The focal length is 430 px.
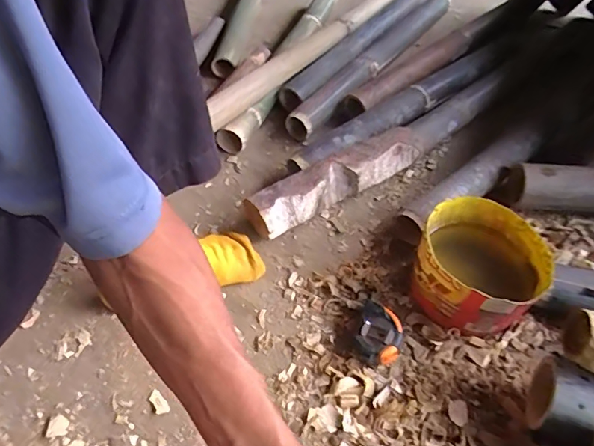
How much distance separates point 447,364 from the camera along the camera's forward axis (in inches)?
20.19

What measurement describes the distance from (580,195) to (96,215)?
629 mm

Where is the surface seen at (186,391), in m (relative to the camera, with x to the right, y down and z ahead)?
(-0.064, 0.098, 0.251)

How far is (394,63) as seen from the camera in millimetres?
869

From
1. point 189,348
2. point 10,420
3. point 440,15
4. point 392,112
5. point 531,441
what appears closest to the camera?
point 189,348

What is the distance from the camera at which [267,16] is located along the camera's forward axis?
114.0cm

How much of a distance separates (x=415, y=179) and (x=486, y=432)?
1.317 feet

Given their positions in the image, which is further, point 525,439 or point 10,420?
point 10,420

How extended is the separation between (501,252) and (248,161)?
43.6 cm

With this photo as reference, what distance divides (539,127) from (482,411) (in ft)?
1.72

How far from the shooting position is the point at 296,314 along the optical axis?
0.57 meters

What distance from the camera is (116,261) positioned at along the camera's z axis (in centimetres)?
26.7

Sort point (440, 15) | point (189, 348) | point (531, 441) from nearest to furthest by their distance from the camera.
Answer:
point (189, 348)
point (531, 441)
point (440, 15)

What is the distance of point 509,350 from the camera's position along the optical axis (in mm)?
518

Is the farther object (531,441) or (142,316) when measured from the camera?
(531,441)

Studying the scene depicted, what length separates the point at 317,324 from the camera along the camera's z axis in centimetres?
55.6

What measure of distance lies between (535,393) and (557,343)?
94 mm

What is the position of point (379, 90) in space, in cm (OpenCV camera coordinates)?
(15.4, -24.6, 79.4)

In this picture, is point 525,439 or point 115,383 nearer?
point 525,439

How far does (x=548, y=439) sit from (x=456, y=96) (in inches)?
21.73

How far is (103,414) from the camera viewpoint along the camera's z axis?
1.620 feet

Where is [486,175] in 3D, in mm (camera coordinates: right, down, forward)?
(286, -72, 640)

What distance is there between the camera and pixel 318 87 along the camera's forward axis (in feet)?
2.67
